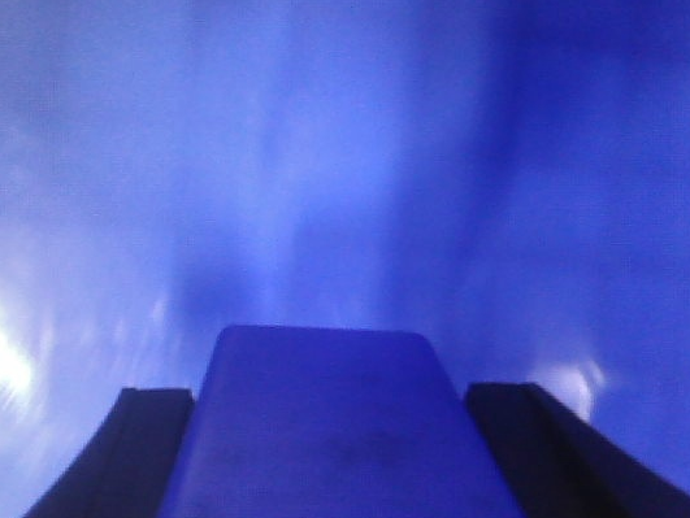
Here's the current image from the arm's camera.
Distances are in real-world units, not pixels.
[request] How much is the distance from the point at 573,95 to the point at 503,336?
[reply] About 8 cm apart.
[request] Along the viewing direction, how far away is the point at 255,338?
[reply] 11 cm.
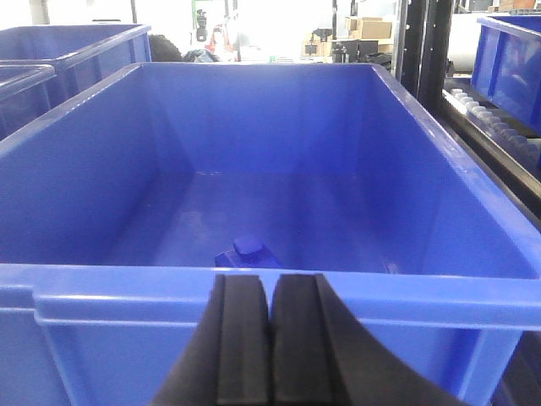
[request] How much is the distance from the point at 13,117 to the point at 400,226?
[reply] About 48 cm apart.
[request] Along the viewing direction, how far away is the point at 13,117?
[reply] 52 cm.
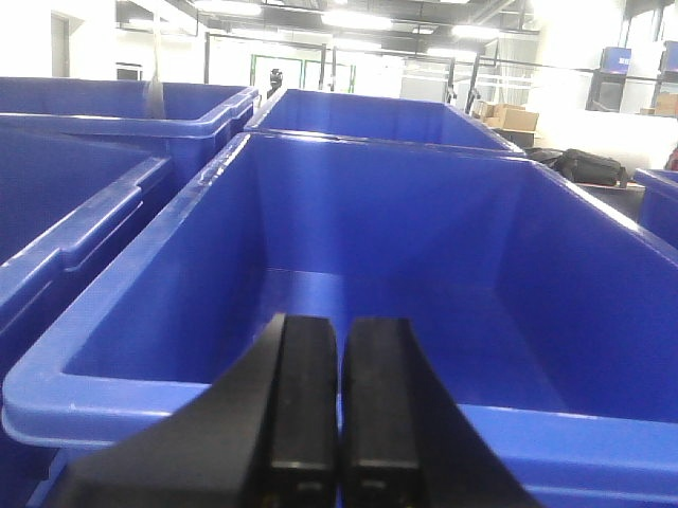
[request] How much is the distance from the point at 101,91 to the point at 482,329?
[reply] About 65 cm apart.
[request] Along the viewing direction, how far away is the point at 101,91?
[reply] 81 cm.
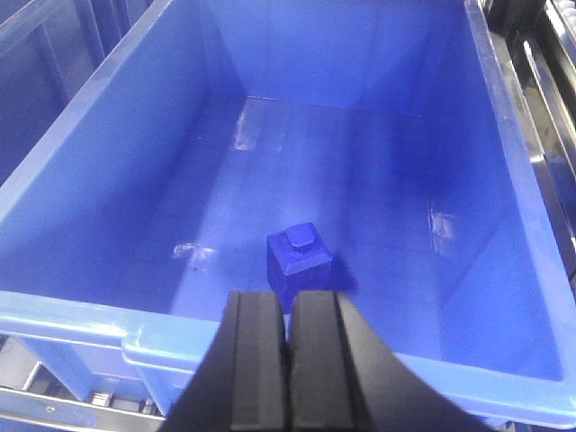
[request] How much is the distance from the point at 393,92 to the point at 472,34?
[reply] About 16 cm apart.
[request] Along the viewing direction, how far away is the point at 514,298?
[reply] 29 cm.
